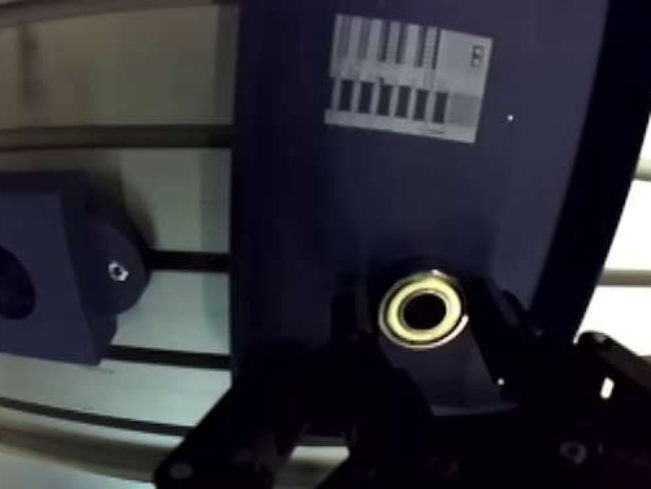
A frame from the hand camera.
Q: Of the point at [442, 321] and the point at [137, 57], which lies nearer to the camera?
A: the point at [137, 57]
Q: distance from the point at [442, 321] to the dark rectangular plate seen at [308, 156]?
A: 7.7 cm
Q: The dark rectangular plate seen at [308, 156] — depth?
A: 16.2 cm
Q: What's the depth to the bearing seen at [425, 312]?
A: 18.1 cm
Q: What's the distance from my viewpoint to the point at [109, 37]?
A: 14.9 cm
Q: camera to the point at [107, 457] distance pls
A: 24.1 cm
